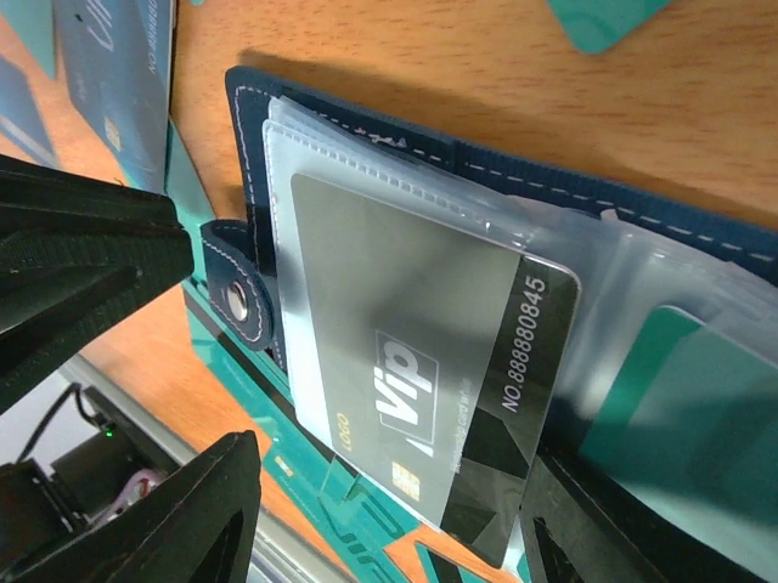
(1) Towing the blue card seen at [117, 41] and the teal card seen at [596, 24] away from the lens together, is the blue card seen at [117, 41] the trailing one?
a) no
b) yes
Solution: a)
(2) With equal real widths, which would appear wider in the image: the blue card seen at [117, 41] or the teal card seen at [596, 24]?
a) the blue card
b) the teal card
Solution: b)
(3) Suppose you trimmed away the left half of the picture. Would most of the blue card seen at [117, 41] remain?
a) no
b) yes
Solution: a)
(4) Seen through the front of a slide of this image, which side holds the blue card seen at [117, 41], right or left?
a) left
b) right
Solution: a)
